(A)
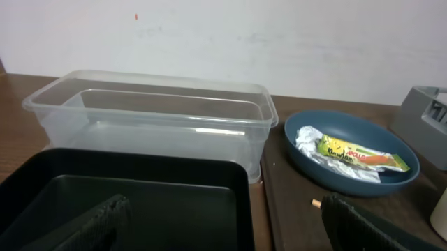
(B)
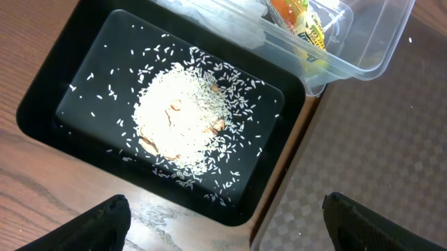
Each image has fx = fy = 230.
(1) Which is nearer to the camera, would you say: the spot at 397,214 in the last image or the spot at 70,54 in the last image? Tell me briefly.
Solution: The spot at 70,54 in the last image is in front.
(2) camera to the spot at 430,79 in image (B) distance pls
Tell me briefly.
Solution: The spot at 430,79 in image (B) sits about 12.8 inches away.
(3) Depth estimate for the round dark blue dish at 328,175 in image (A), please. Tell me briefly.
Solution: I'd estimate 12.0 inches.
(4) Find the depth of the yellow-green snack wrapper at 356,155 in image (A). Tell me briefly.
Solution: About 14.3 inches from the camera.
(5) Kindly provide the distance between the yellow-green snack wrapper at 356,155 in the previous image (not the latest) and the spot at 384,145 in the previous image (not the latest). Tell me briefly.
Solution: That's roughly 2.7 inches.
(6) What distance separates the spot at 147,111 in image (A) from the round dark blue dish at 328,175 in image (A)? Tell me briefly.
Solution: Just about 12.3 inches.
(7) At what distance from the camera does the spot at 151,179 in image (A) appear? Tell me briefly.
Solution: Close to 12.3 inches.
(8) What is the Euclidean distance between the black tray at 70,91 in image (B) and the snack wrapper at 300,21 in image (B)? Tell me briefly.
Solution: Around 11.8 inches.
